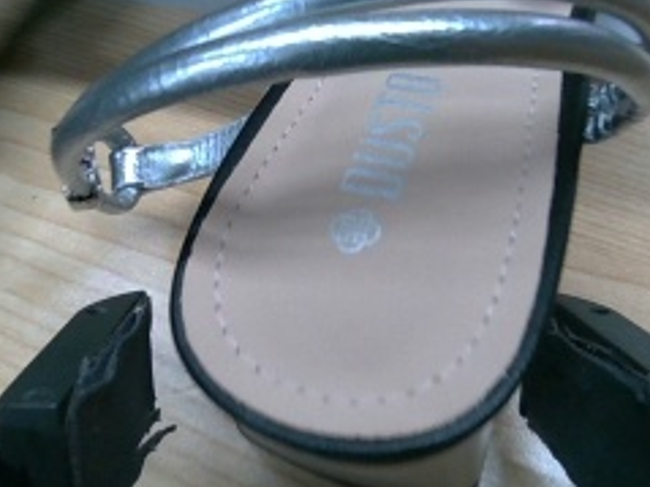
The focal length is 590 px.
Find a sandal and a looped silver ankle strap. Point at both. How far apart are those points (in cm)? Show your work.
Sandal: pixel (373, 251), depth ≈ 8.4 cm
Looped silver ankle strap: pixel (322, 28), depth ≈ 6.4 cm
Offset across the image ≈ 2.4 cm
Depth offset = 8.4 - 6.4 = 2.0 cm
Straight-line distance = √(offset across the image² + depth offset²) = √(2.4² + 2.0²) = 3.1 cm
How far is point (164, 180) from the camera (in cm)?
13.4
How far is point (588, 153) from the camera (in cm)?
14.5
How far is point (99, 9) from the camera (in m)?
0.199
